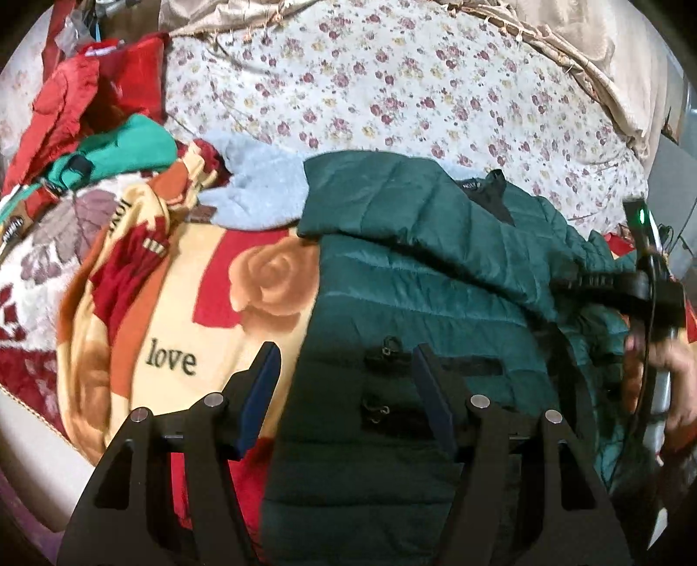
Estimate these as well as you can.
The spot at pixel 163,146 and the spot at pixel 428,271: which is further from the camera? Answer: The spot at pixel 163,146
The spot at pixel 553,302 and the spot at pixel 418,458: which is further from the camera? Answer: The spot at pixel 553,302
The spot at pixel 136,353 and the spot at pixel 298,422: which is further from the camera? Answer: The spot at pixel 136,353
How distant is the spot at pixel 298,422 from the spot at pixel 418,458? (in m) Answer: 0.075 m
what depth is the spot at pixel 357,480 at
(in m) Answer: 0.120 m
How far is the spot at pixel 357,480 from the spot at pixel 163,146? (in m) Answer: 0.515 m
Let me check the distance from the spot at pixel 553,302 to the spot at pixel 136,353. (in m) Answer: 0.424 m
